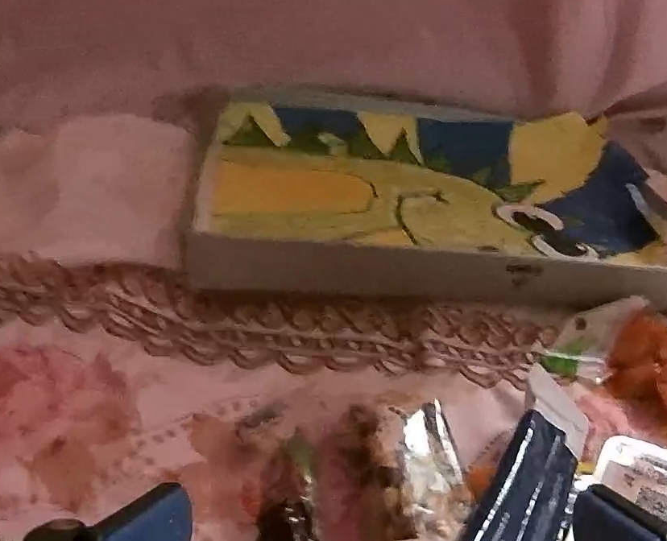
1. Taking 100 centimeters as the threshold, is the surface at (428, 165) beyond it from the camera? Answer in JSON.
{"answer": false}
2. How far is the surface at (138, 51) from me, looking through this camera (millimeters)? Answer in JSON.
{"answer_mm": 560}
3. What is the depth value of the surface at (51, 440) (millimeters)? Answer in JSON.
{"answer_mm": 244}
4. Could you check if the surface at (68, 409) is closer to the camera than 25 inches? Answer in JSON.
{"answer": true}
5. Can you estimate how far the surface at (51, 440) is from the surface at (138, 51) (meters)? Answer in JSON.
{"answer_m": 0.440}
